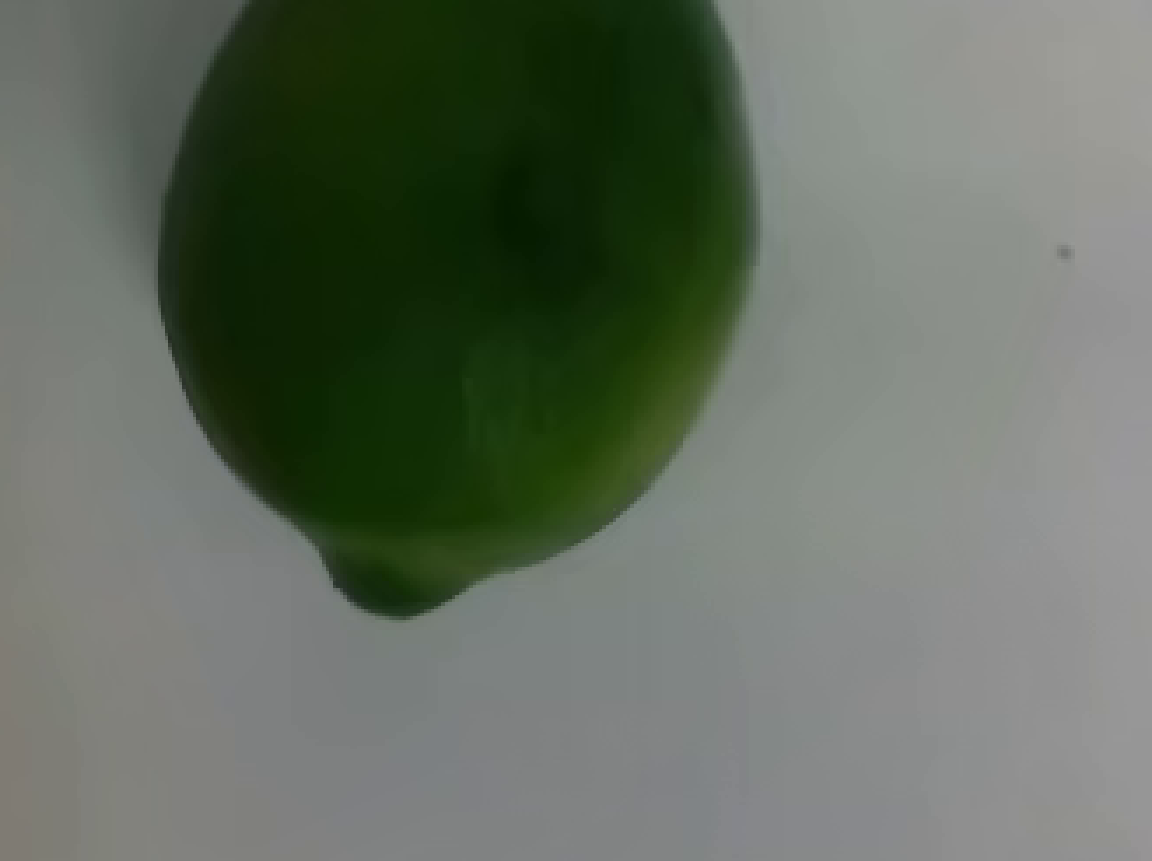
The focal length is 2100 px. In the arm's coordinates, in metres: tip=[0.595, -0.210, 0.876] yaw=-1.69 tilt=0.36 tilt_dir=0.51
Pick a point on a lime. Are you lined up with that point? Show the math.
Lime: pixel (453, 260)
Where the gripper would land: (744, 354)
Gap right in the image ≈ -0.023 m
Gap up in the image ≈ 0.018 m
Image right, in the arm's axes = (cos(yaw), sin(yaw)) = (cos(-1.69), sin(-1.69)) = (-0.119, -0.993)
Image up, in the arm's axes = (-sin(yaw), cos(yaw)) = (0.993, -0.119)
Move = gap right × image right + gap up × image up = -0.023 × (-0.119, -0.993) + 0.018 × (0.993, -0.119) = (0.021, 0.021) m
New position = tip + move = (0.595, -0.210) + (0.021, 0.021) = (0.616, -0.189) m
Length of the move = √(0.021² + 0.021²) = 0.030 m
Lined up (within 0.02 m)? 0.030 ≥ 0.02, so no
